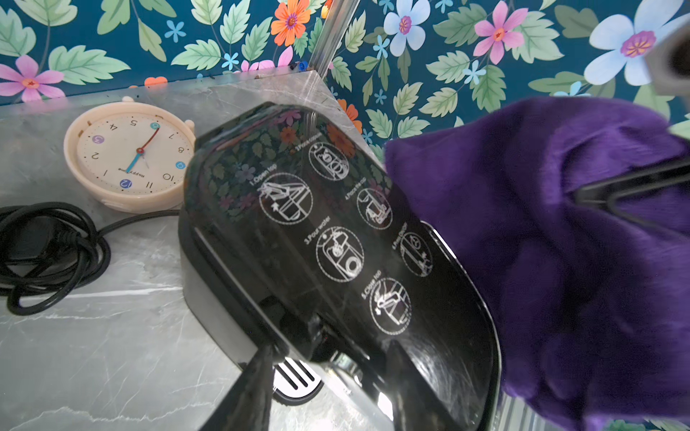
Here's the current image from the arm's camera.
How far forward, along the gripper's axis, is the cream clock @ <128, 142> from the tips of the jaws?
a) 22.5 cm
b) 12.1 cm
a) 22.5 cm

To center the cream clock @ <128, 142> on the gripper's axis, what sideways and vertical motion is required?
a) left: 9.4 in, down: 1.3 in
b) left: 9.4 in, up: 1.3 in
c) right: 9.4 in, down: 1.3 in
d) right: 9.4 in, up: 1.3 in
b) left: 9.4 in, up: 1.3 in

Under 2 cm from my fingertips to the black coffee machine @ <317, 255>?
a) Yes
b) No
b) No

